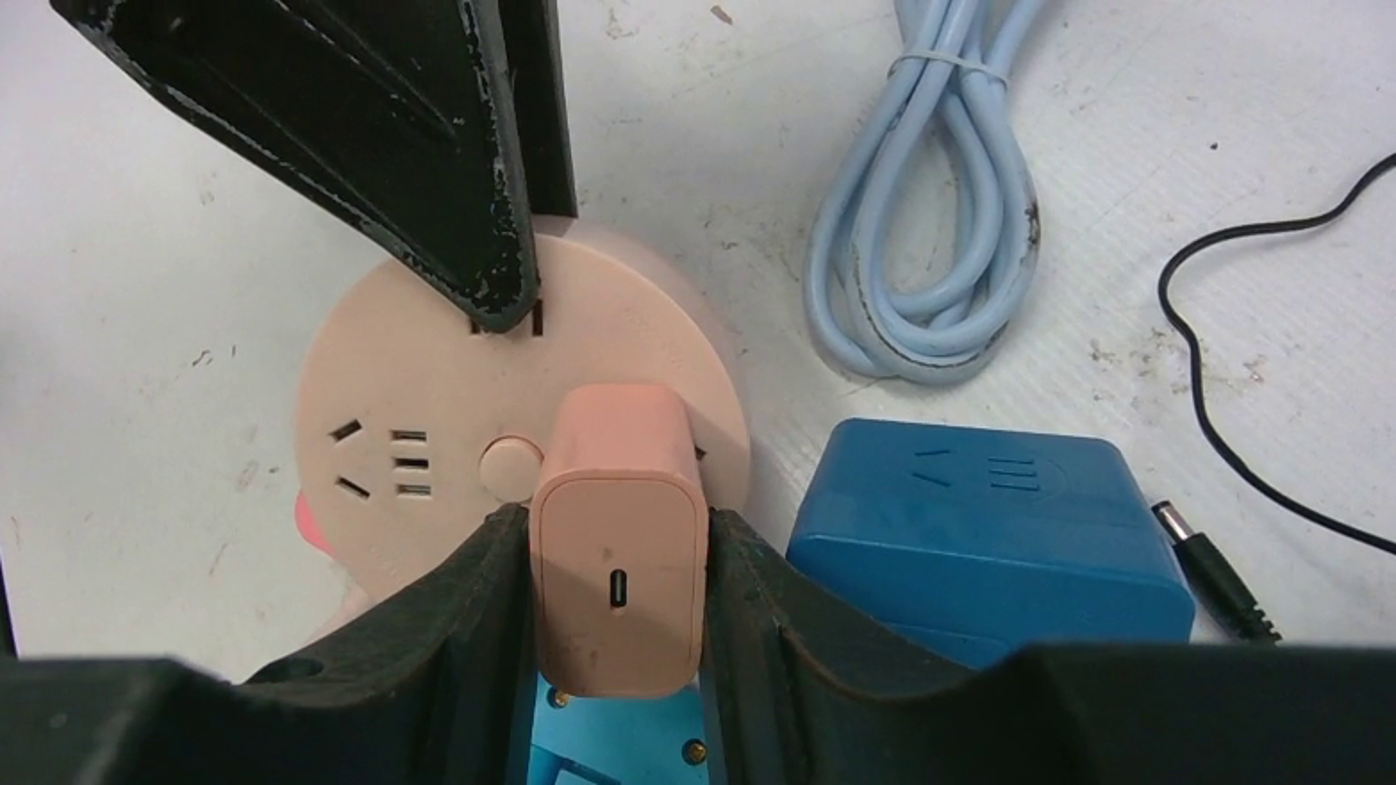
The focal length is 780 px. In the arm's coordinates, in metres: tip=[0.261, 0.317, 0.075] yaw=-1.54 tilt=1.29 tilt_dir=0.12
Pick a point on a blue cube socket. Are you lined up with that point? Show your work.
Blue cube socket: pixel (977, 530)
Going straight down, the gripper lands at: (617, 521)
Error right in the image: about 0.063 m
Error up in the image: about -0.009 m
Image right, in the arm's axes = (cos(yaw), sin(yaw)) = (cos(-1.54), sin(-1.54)) = (0.031, -1.000)
Image up, in the arm's axes = (-sin(yaw), cos(yaw)) = (1.000, 0.031)
Move = error right * image right + error up * image up = 0.063 * (0.031, -1.000) + (-0.009) * (1.000, 0.031) = (-0.007, -0.063) m
New position = tip + move = (0.261, 0.317) + (-0.007, -0.063) = (0.254, 0.254) m
Length of the move = sqrt((-0.007)^2 + (-0.063)^2) = 0.063 m
Lined up (within 0.02 m)? 0.063 >= 0.02, so no
